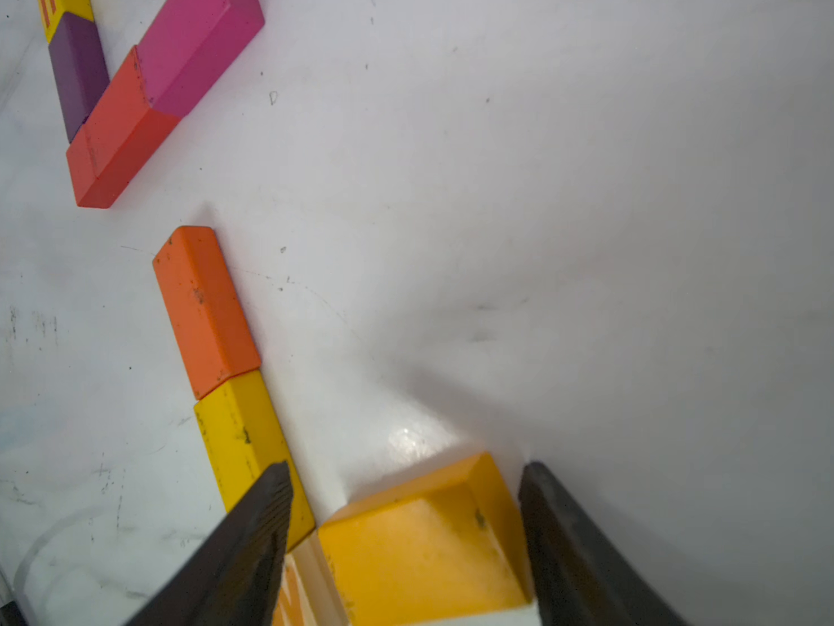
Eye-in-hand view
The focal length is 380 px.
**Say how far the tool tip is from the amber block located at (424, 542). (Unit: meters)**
0.014 m

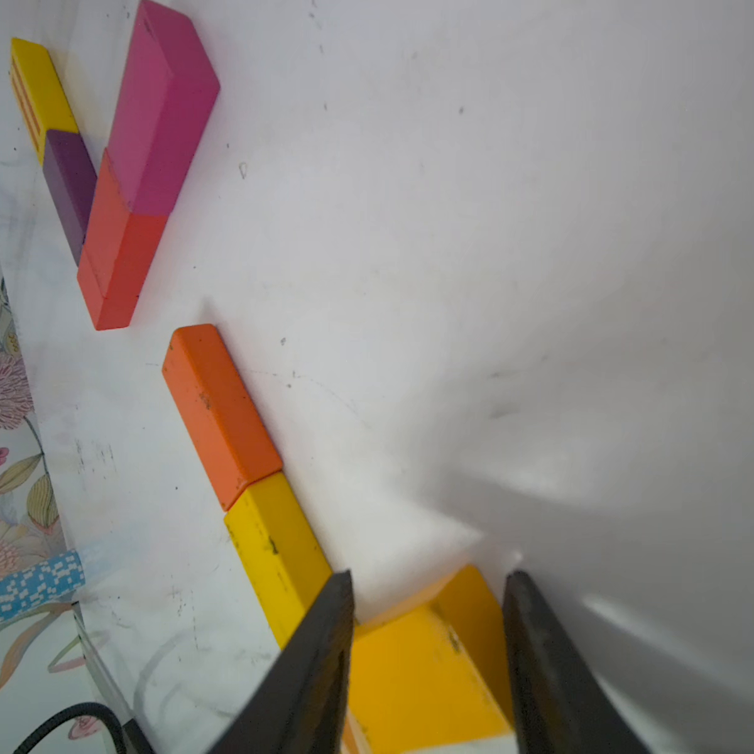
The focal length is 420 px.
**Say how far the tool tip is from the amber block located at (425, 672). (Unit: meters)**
0.016 m

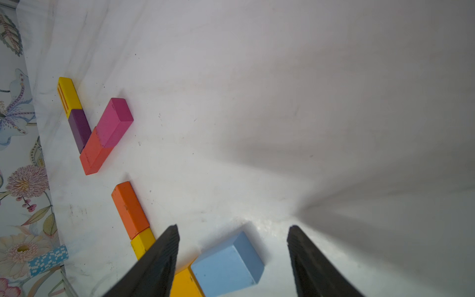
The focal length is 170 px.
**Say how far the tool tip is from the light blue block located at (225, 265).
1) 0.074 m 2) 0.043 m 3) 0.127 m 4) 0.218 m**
2) 0.043 m

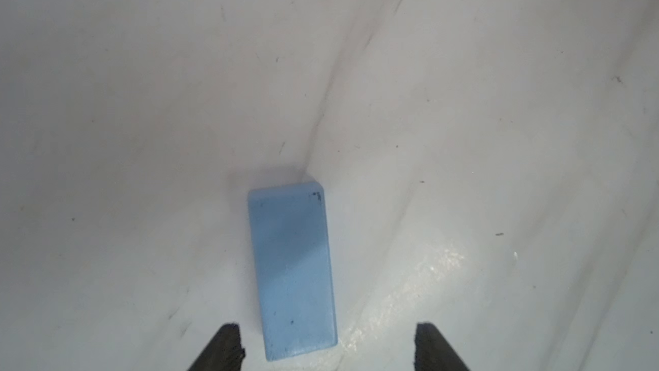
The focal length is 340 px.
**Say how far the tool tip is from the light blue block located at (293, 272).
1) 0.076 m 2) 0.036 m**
2) 0.036 m

